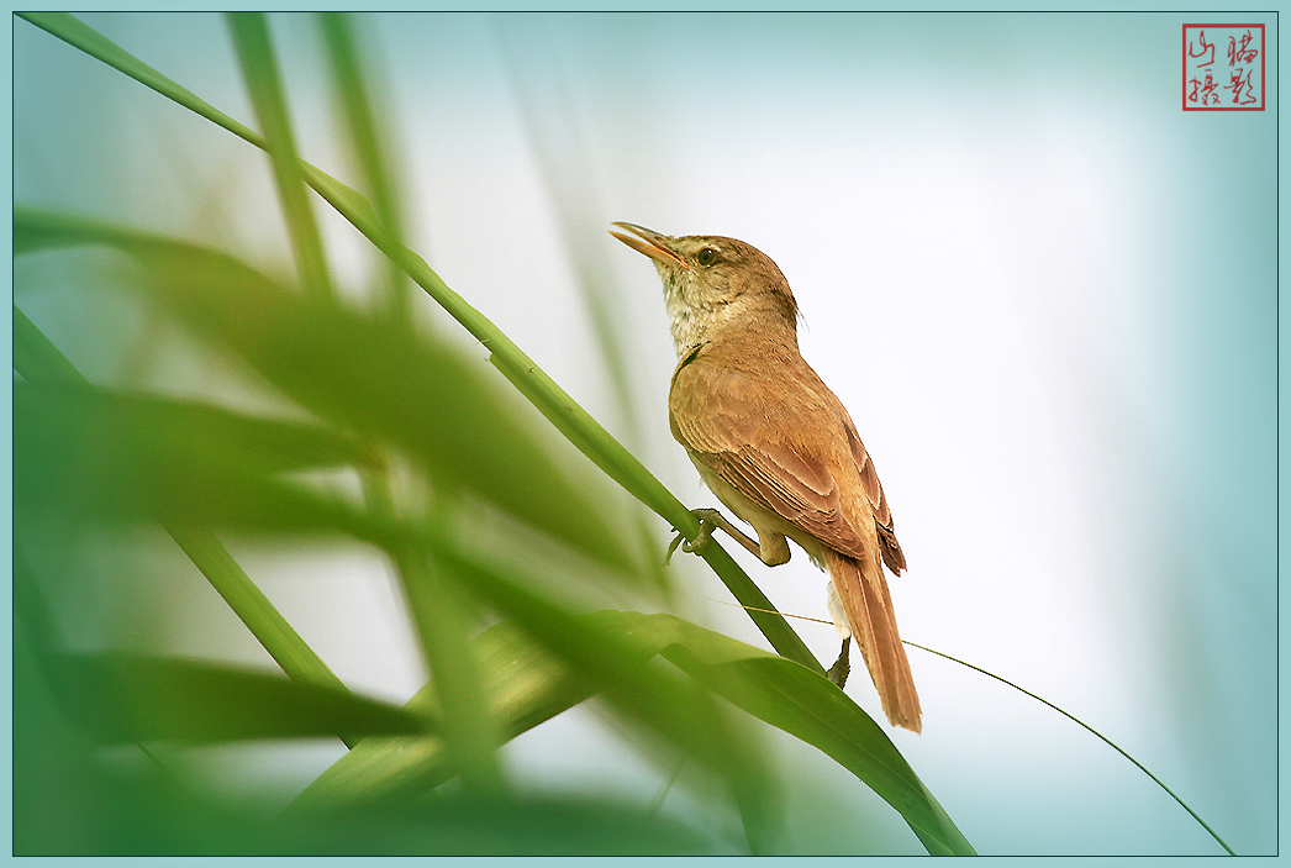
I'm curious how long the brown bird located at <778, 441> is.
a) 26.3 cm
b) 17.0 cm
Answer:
b
